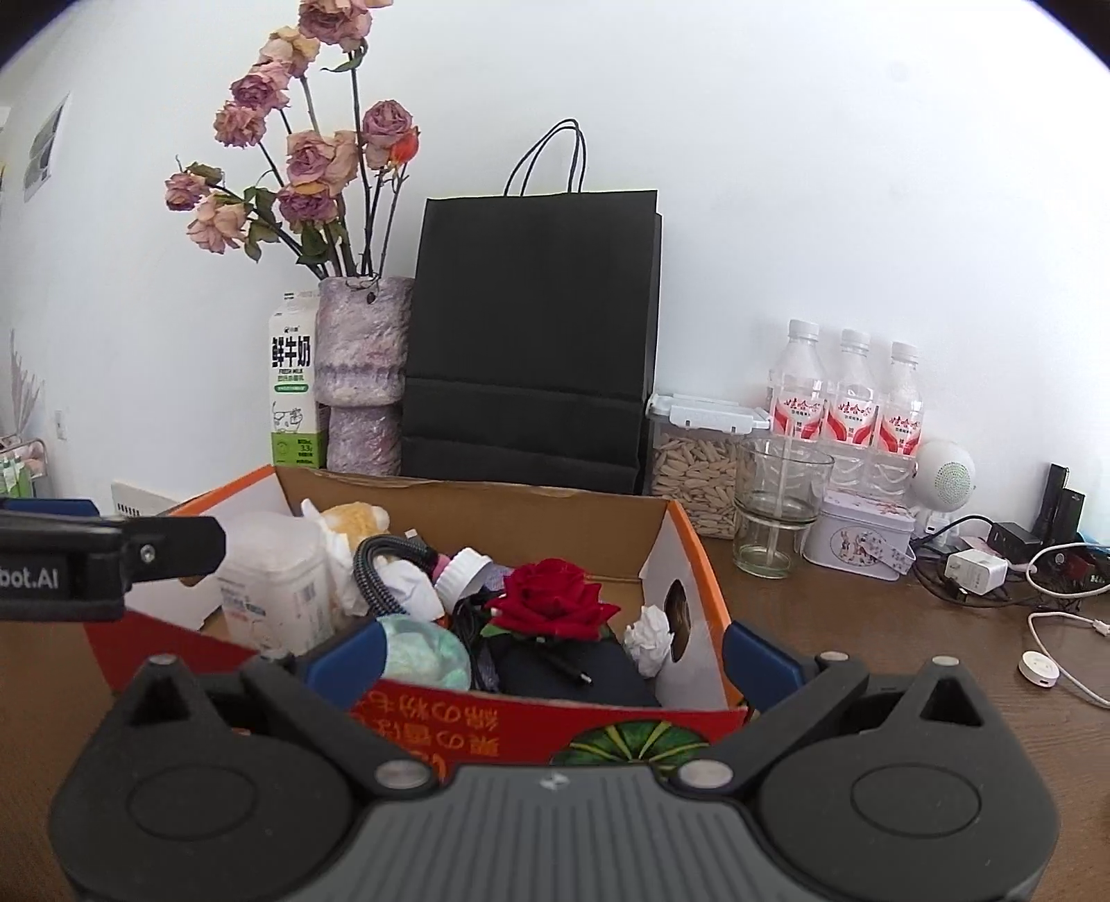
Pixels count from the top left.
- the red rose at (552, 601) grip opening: 5 centimeters
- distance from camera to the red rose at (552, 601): 23 centimeters
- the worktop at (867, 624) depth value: 35 centimeters
